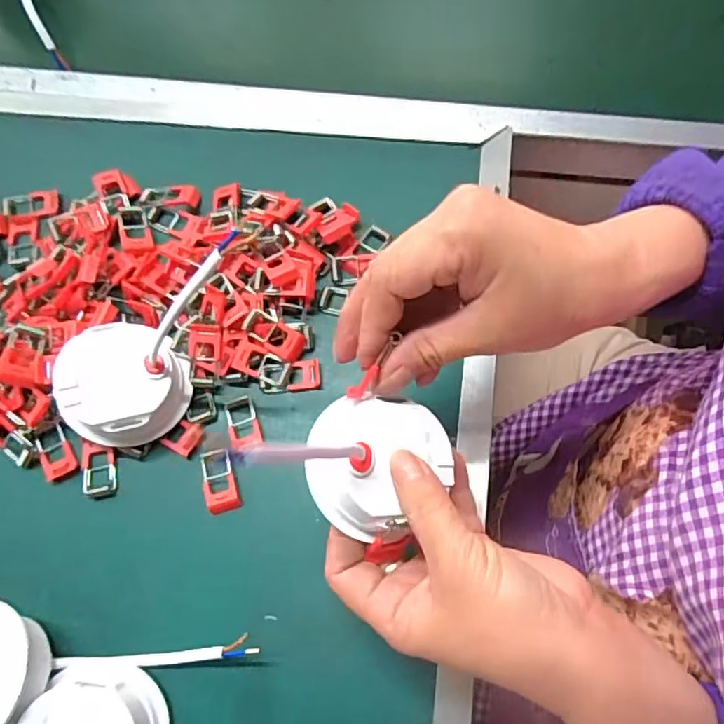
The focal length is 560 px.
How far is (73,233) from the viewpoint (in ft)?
1.296

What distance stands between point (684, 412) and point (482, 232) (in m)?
0.183

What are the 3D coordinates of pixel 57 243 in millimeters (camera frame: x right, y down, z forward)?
(-189, -71, 394)

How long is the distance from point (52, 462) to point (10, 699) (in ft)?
0.418

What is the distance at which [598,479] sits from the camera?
13.56 inches

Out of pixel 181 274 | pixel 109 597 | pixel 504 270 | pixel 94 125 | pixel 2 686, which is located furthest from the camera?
pixel 94 125

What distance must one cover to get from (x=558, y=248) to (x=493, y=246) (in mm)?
29

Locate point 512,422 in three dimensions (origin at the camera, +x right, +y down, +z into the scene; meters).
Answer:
(0.133, 0.055, 0.465)

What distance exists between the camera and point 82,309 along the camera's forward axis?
36.8 centimetres

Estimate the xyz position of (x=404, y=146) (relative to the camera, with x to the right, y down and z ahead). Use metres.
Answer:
(0.033, -0.146, 0.406)

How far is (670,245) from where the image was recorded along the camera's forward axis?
0.778ft

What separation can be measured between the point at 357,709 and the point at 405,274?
226mm

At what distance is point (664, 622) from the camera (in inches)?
10.10

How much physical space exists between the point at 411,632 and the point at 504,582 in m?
0.047

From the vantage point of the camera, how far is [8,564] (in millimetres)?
330

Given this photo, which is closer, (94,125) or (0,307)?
(0,307)

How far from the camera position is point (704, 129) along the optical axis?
0.393m

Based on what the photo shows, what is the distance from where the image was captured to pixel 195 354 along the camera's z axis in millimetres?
356

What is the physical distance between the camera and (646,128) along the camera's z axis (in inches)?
15.61

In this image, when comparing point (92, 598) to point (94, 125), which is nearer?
point (92, 598)

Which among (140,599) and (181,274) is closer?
(140,599)

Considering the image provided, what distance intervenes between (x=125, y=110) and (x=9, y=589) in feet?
1.075

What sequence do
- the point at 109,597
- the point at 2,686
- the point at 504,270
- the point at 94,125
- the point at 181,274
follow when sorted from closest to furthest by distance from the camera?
the point at 504,270 → the point at 2,686 → the point at 109,597 → the point at 181,274 → the point at 94,125
